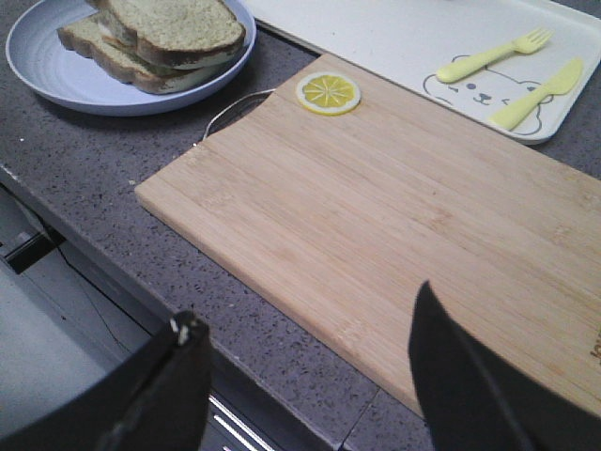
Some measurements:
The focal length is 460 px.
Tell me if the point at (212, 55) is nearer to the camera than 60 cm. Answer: yes
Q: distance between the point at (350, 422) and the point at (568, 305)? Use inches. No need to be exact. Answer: 6 in
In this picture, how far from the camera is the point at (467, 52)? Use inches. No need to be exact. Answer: 19 in
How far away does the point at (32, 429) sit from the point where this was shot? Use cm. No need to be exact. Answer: 7 cm
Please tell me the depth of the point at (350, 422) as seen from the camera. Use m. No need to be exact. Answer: 0.26 m
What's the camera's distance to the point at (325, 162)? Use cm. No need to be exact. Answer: 36 cm
